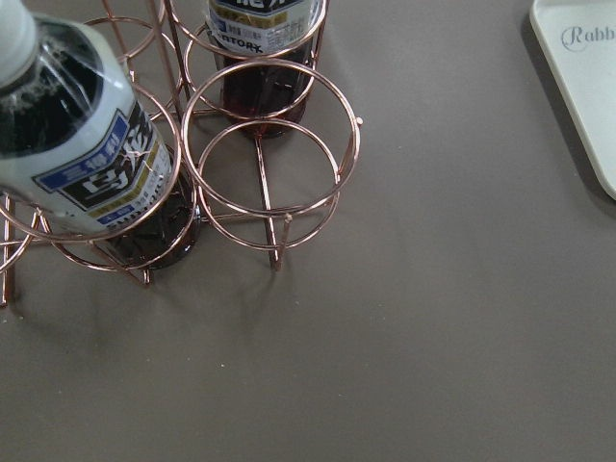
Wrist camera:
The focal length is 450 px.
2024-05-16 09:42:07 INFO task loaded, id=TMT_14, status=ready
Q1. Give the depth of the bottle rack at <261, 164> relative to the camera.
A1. 0.338 m

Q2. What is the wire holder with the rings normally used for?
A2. Holding bottles upright

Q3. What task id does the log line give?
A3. TMT_14

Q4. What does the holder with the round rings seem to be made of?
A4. It seems to be made of shiny, copper-coloured metal wire.

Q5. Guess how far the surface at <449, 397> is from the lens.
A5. 0.307 m

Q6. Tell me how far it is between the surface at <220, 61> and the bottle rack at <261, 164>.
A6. 0.090 m

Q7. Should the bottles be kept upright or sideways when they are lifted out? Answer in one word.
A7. Upright

